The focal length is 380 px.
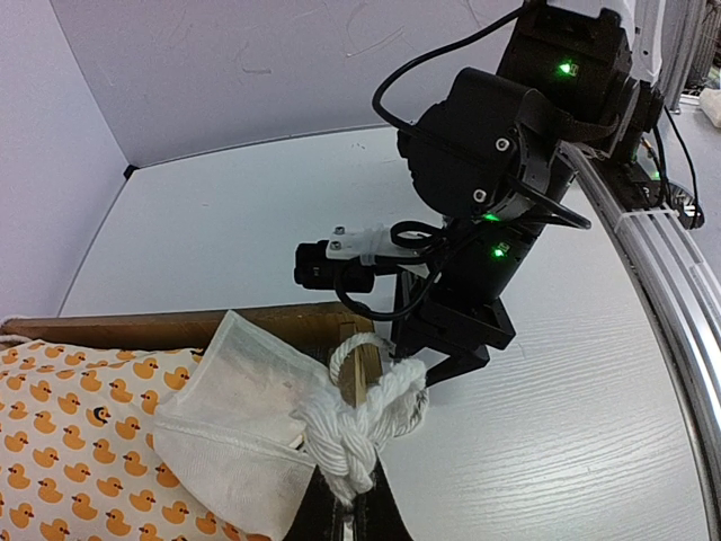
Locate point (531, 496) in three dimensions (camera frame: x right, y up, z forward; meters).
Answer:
(0.138, -0.176, 0.231)

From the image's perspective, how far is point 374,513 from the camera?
0.204 feet

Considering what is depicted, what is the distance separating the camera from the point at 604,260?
13.96 inches

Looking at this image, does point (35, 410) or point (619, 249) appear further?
point (619, 249)

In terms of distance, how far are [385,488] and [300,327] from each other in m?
0.174

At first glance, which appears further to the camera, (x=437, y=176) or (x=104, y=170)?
(x=104, y=170)

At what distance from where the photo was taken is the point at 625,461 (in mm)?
227

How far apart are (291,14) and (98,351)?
48.9 cm

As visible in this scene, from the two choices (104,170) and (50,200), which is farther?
(104,170)

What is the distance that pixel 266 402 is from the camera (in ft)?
0.685

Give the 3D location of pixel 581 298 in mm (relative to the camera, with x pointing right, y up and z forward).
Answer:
(231, -34, 332)

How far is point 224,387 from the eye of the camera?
0.217 m

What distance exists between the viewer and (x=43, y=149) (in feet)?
1.385

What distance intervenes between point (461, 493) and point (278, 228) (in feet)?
1.128

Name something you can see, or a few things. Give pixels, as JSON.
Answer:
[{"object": "knotted white cord", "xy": [358, 423]}]

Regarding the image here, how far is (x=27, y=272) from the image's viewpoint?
393 mm

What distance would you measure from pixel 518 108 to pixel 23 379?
0.322 metres

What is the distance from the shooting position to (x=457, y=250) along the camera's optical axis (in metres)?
0.209
